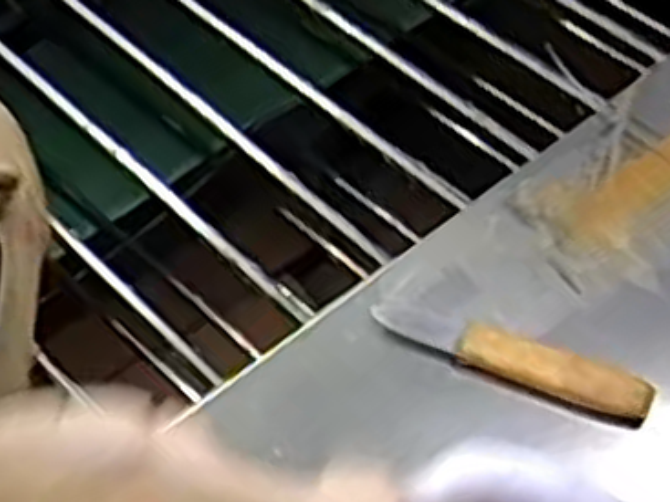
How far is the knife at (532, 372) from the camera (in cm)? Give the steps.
Edge pixels: (371, 313), (651, 405)
True size across the line of sight ≈ 16.5 cm
Size in pixels = √((651 − 371)² + (405 − 313)²) = 295 px
Focal length ≈ 1240 px
Depth = focal length × true size / size in pixels = 1240 × 16.5 / 295 = 69.4 cm
